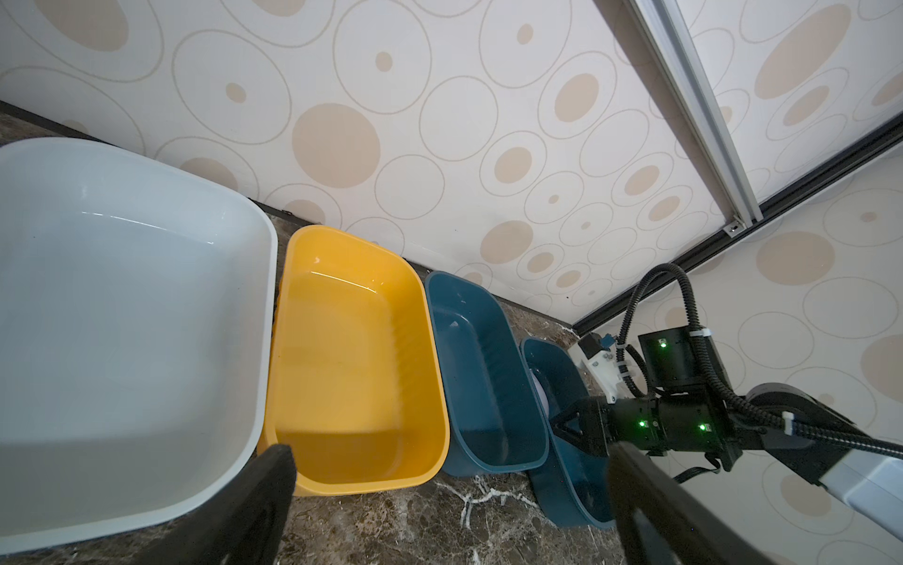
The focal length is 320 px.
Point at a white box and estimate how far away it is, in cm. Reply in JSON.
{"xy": [121, 294], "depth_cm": 25.1}
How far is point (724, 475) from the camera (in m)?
0.61
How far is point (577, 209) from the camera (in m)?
0.57
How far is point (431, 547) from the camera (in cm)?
29.7
